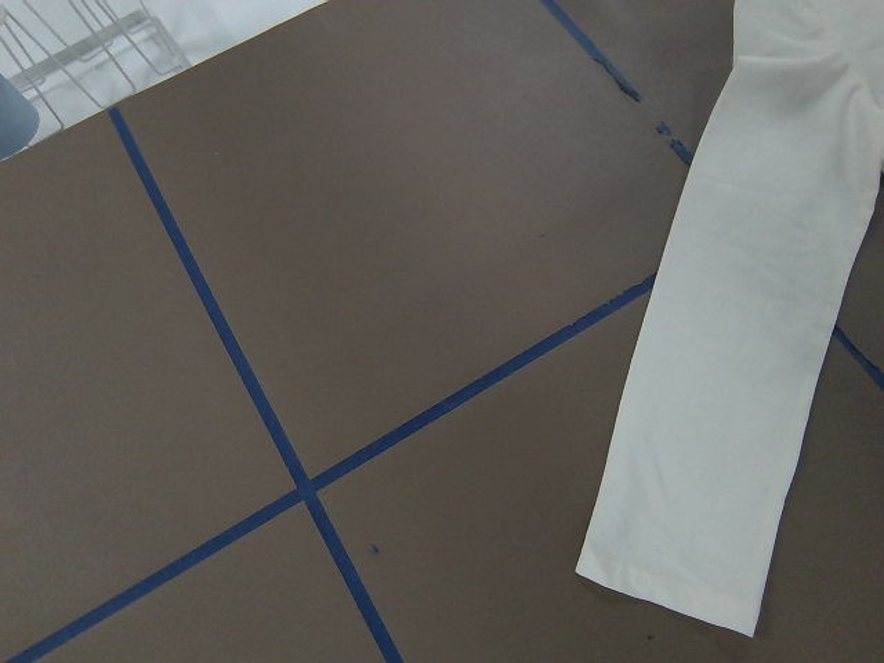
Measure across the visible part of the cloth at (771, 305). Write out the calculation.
Physical span ≈ 13.3 cm
Endpoints: (659, 274), (833, 323)
Apparent span = √((833 - 659)² + (323 - 274)²) = 181 px
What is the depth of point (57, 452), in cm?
48.5
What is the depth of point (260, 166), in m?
0.560
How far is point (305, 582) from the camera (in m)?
0.446
